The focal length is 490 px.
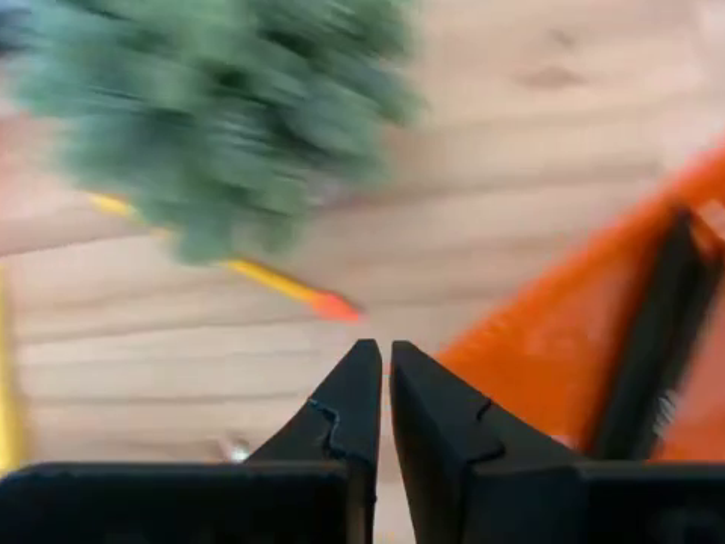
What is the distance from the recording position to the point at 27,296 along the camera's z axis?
295mm

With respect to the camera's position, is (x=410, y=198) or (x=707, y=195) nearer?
(x=707, y=195)

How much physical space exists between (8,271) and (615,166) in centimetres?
35.0

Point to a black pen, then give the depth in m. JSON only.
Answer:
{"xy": [660, 340], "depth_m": 0.205}

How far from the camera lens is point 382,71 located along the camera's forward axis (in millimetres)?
166

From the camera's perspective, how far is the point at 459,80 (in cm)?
24.5

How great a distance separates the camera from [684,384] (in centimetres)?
21.0

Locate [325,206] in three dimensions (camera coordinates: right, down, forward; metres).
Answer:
(-0.019, -0.034, 0.254)

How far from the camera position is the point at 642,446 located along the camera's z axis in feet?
0.665

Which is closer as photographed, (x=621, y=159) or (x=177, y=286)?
(x=621, y=159)

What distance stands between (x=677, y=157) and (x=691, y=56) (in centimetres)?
4.6

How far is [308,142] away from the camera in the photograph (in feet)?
0.525

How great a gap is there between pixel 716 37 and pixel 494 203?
11.8 cm

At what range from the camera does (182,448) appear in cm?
26.2

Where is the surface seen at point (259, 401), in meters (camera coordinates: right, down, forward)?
(-0.055, 0.068, 0.255)

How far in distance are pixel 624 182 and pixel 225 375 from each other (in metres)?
0.217

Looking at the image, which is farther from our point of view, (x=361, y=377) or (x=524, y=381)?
(x=524, y=381)

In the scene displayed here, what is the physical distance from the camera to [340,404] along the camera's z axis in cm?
7.4
